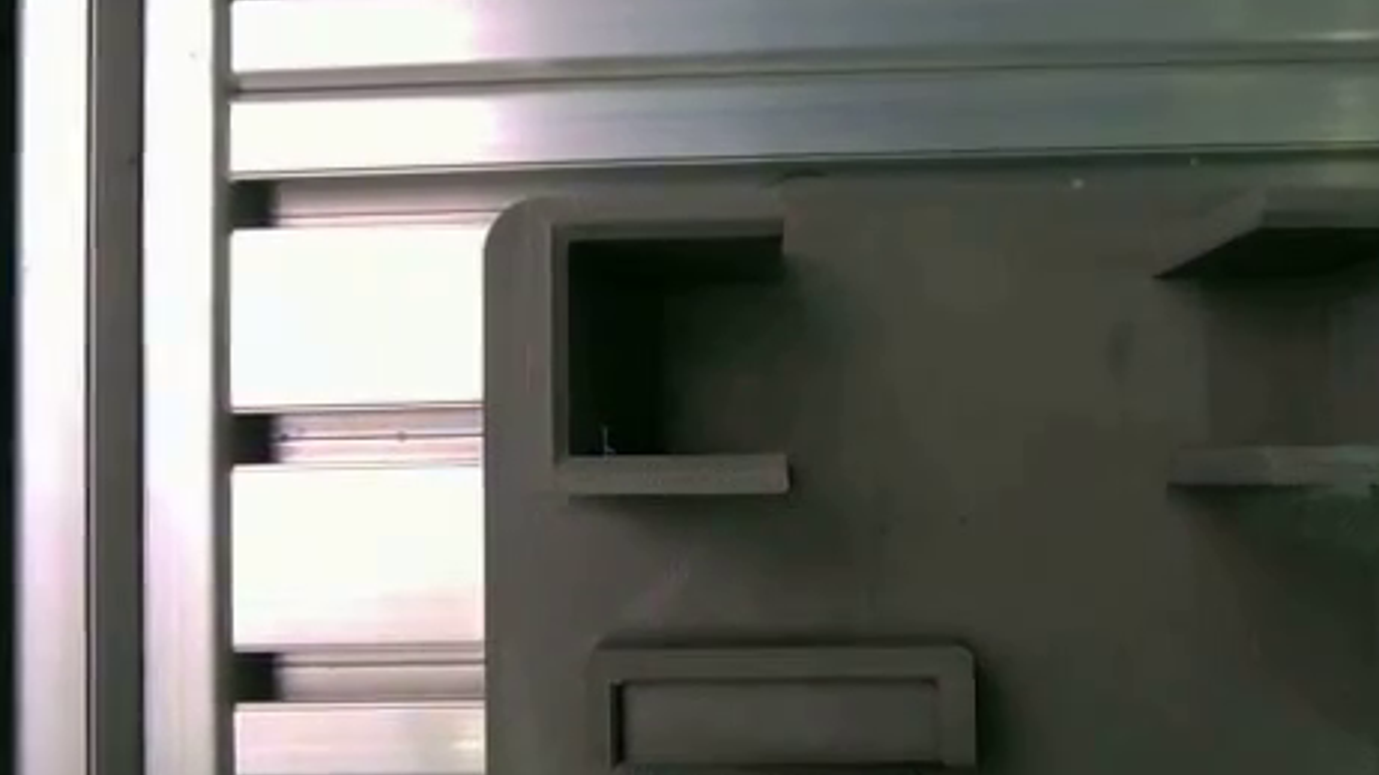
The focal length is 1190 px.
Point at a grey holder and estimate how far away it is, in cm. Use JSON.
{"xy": [1359, 309], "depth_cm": 17.5}
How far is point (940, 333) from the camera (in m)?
0.19
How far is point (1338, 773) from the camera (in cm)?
18.4
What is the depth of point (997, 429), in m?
0.19
